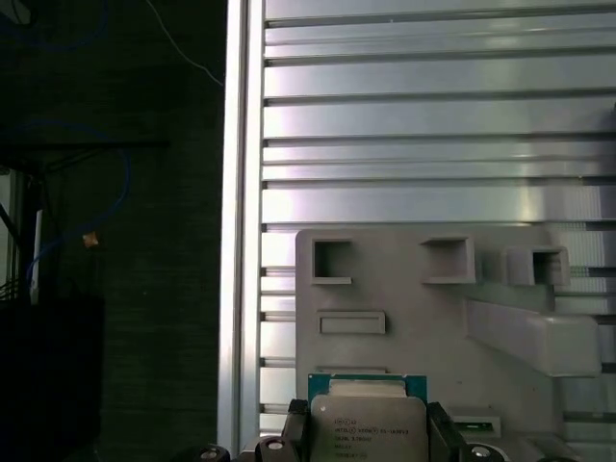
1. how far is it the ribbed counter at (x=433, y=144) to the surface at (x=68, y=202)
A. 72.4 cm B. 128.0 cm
B
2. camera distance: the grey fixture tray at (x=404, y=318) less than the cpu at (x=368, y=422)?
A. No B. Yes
A
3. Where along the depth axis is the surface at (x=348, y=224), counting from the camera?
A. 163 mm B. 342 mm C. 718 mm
B
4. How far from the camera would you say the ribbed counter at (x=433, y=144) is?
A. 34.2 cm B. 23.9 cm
A
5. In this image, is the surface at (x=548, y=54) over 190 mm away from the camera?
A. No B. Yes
B
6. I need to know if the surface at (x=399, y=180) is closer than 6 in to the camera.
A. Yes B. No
B
